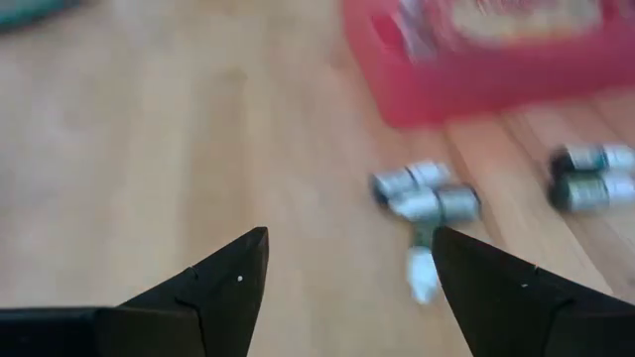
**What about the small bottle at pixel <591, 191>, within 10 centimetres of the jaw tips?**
no

